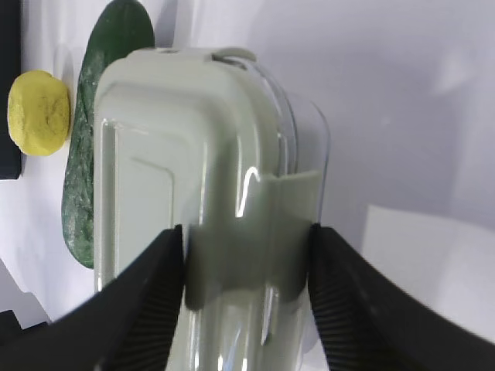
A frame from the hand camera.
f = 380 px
- Starting at the lemon and applying the offset to the dark green cucumber twice, on which side of the dark green cucumber do you land, left or right?
= right
- Is it correct to say that the dark green cucumber sits farther from the camera than the lemon?
= no
- On a mirror-reversed display of this view, which side of the lemon would the dark green cucumber show up on, right or left?
= left
